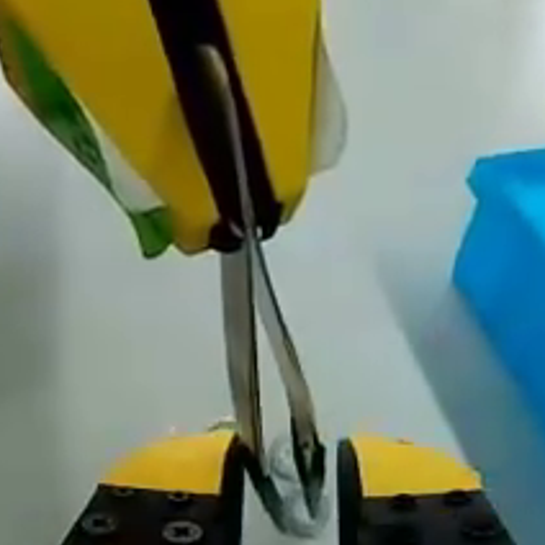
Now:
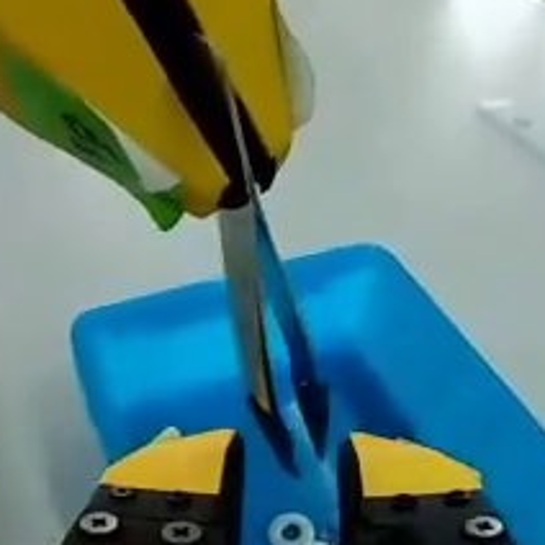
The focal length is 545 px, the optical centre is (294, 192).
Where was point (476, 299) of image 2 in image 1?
out of view
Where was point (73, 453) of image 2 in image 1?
[419, 308]
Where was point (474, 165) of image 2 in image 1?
out of view
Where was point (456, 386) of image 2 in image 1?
out of view
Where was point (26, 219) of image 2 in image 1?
hidden
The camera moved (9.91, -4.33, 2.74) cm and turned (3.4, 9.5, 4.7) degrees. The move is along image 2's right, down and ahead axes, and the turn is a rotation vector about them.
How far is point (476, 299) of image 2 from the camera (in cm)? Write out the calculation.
In image 1: out of view, so can't triangulate
Depth by eye ~ 26.8 cm
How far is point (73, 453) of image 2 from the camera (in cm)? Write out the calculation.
In image 1: (419, 308)
Lens distortion: too large to triangulate
Depth by eye ~ 17.2 cm
